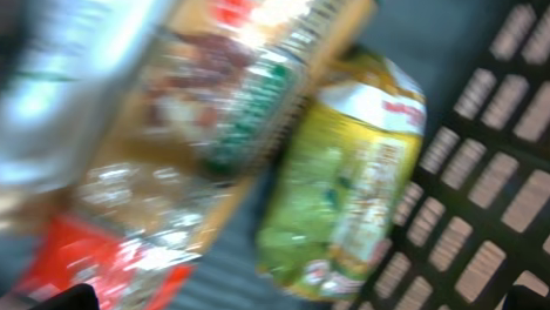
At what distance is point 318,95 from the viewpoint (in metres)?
0.199

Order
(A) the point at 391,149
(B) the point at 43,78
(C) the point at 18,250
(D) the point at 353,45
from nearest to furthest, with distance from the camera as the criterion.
(B) the point at 43,78
(A) the point at 391,149
(D) the point at 353,45
(C) the point at 18,250

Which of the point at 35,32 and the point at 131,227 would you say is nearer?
the point at 35,32

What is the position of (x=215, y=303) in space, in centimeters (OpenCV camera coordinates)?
(-4.1, 10.3, 26.1)

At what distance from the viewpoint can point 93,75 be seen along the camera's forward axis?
184mm

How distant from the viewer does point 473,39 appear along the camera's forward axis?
218mm

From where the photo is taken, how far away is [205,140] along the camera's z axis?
0.199m

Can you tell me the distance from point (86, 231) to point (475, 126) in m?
0.213

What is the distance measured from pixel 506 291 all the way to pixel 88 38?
0.205 metres

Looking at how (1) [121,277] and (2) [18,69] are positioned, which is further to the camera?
(1) [121,277]

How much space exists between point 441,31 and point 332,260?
0.482ft

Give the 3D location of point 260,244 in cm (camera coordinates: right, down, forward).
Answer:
(-0.8, 5.2, 22.1)

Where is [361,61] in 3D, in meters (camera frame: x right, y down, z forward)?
(0.045, -0.047, 0.195)

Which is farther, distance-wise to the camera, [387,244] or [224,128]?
[387,244]

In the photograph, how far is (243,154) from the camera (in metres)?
0.206

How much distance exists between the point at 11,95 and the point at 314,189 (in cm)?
14.6

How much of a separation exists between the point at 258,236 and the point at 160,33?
12.1 cm

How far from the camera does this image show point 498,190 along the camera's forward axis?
16.5 centimetres

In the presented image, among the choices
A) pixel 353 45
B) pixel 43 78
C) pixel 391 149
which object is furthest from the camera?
pixel 353 45

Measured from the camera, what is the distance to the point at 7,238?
0.236 meters

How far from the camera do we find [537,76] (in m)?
0.170

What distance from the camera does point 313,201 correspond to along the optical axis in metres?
0.206

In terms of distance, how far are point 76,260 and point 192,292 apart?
8.0 cm
